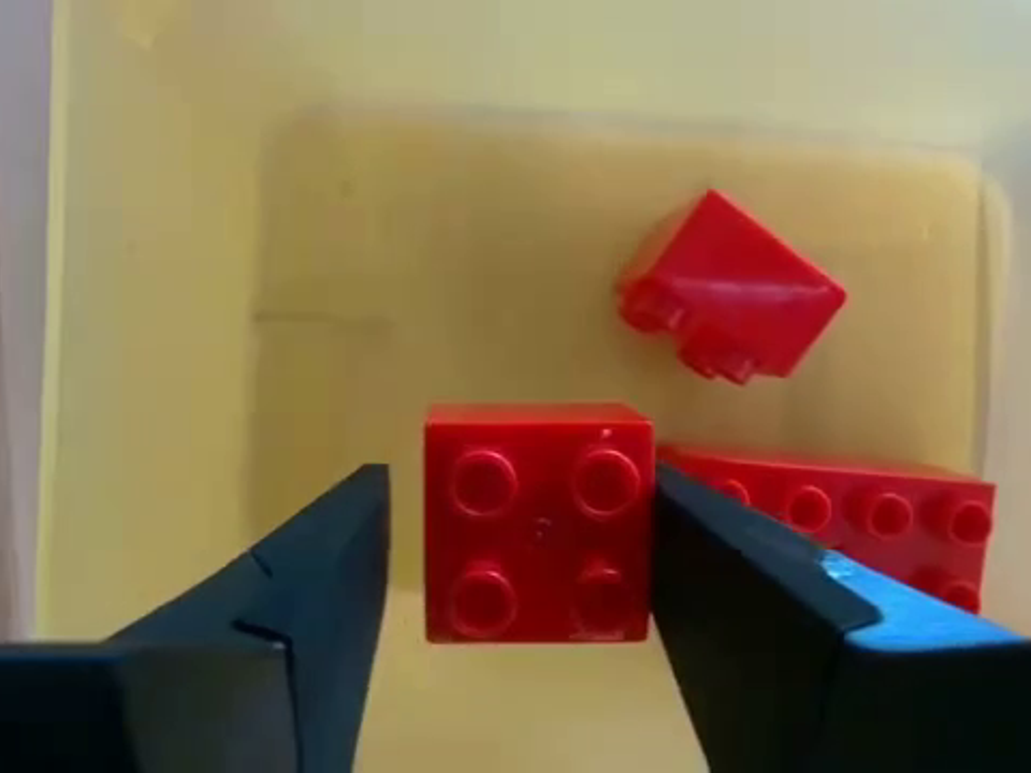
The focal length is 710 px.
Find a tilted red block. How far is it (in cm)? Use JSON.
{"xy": [731, 290], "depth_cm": 12.5}
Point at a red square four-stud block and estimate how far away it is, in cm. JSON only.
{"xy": [540, 535], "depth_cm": 9.6}
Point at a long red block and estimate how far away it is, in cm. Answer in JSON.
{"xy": [853, 527], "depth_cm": 13.7}
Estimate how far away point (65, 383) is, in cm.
15.6
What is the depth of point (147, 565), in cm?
15.8
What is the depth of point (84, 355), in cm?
15.5
